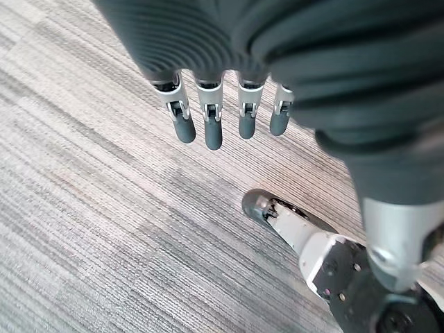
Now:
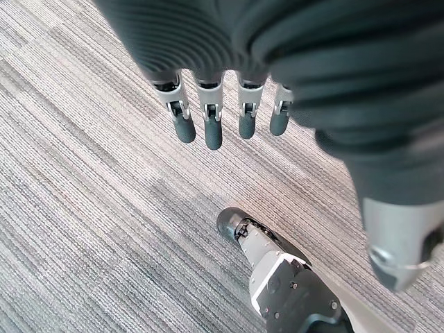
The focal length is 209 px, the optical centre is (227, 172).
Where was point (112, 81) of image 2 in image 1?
[111, 73]
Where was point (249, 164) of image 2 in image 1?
[265, 143]
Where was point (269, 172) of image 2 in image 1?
[287, 148]
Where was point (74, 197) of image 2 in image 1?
[99, 197]
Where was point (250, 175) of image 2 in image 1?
[268, 154]
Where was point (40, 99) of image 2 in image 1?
[43, 102]
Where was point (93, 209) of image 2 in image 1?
[119, 207]
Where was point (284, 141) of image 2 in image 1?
hidden
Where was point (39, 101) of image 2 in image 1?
[43, 105]
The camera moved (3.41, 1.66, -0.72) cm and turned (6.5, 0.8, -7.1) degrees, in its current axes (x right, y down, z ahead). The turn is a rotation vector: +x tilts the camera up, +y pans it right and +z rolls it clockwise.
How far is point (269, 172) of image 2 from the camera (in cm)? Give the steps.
In image 1: (287, 148)
Lens distortion: small
Corrected for the turn = (287, 148) rotated by (-6.5, -0.8, 7.1) degrees = (285, 179)
Disparity in x = 285 − 269 = 16 px
Pixels from centre = 285 − 227 = 58 px
Depth = (focal length × move right − pixels from centre × move ahead) / disparity = (209 × 3.41 − 58 × (-0.72)) / 16 = (712.69 − (-41.76)) / 16 = 754.45 / 16 = 47.2 cm
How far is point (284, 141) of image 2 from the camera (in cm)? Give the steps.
In image 1: hidden, so can't triangulate
Estimated depth ≈ 49.4 cm
